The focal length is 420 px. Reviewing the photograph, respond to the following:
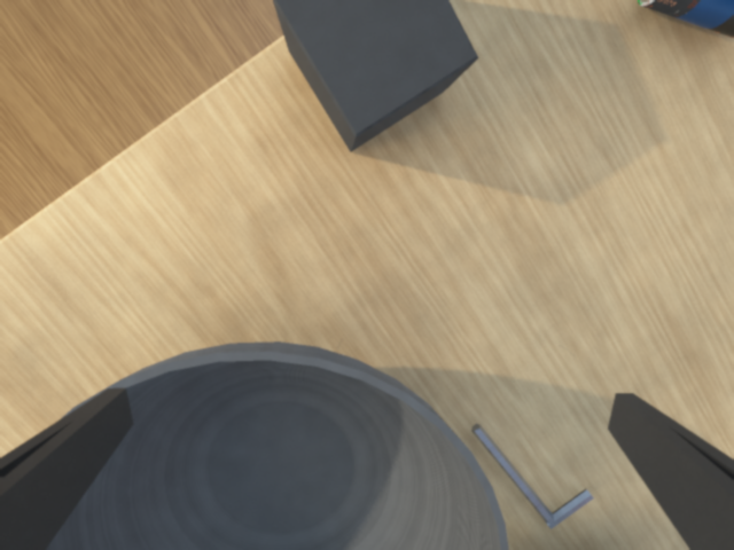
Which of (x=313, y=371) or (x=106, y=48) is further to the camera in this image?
(x=106, y=48)

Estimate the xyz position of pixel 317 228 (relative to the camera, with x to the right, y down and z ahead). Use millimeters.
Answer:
(-25, -23, 207)

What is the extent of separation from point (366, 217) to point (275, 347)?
90 millimetres

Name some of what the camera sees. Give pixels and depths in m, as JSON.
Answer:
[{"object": "hex key", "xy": [525, 486], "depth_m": 0.237}, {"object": "bowl", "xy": [282, 461], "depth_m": 0.224}, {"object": "block", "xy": [374, 57], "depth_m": 0.146}]

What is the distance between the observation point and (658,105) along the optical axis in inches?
8.23

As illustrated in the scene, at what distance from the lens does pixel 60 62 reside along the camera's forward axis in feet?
3.185

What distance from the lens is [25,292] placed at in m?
0.202

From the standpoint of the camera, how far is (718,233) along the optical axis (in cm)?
22.4

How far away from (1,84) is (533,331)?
1.283m

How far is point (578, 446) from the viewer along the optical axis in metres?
0.241

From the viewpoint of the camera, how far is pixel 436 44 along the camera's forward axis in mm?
147

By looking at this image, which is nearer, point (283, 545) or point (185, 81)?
point (283, 545)

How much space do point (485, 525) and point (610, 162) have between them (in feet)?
0.591

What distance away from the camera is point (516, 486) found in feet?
0.785

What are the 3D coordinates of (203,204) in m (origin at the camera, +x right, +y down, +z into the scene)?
(-0.078, -0.034, 0.201)

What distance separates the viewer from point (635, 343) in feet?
0.760

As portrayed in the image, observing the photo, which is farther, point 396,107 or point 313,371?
point 313,371

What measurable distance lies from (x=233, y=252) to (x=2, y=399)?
0.454ft
